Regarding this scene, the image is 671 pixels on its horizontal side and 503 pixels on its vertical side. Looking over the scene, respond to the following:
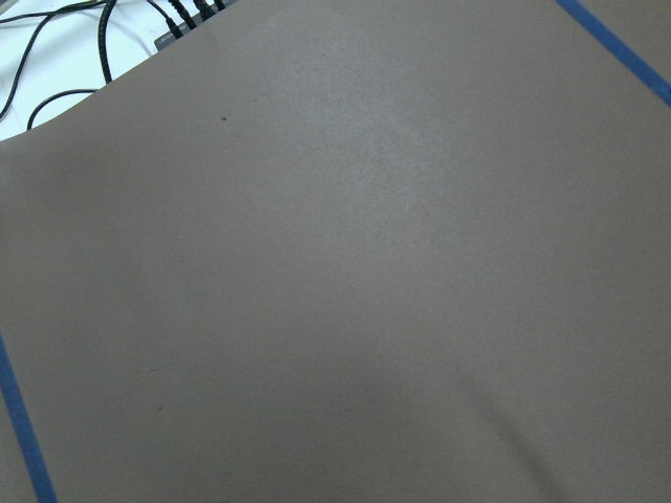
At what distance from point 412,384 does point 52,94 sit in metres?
0.462

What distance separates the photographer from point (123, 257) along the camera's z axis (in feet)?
0.956

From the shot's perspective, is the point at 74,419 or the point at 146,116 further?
the point at 146,116

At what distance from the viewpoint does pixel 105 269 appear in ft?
0.954

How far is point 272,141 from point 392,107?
77 mm

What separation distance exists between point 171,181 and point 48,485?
7.15 inches

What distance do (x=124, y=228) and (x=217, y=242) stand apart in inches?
2.46

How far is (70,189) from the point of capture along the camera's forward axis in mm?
314

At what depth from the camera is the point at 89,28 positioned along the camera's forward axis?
505 mm

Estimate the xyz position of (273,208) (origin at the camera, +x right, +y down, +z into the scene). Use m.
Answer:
(-0.038, -0.025, 0.287)

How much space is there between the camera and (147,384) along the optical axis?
0.265 meters

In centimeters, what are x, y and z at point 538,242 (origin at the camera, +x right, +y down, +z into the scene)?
(10.6, -0.4, 25.6)

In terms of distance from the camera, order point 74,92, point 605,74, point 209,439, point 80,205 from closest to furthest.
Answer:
point 209,439
point 605,74
point 80,205
point 74,92

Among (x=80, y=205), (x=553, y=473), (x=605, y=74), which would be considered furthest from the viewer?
(x=80, y=205)

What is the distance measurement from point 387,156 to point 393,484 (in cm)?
17.6

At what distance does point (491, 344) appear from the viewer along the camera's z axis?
24.1 centimetres

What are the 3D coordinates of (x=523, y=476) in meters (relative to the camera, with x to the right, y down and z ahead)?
(0.085, 0.103, 0.221)

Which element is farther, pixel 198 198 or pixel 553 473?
pixel 198 198

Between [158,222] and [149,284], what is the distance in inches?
1.53

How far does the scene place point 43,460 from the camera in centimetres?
26.0

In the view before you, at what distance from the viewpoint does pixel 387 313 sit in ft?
0.836

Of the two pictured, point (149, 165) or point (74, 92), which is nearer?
point (149, 165)

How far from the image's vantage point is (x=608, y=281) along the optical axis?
24.4 centimetres
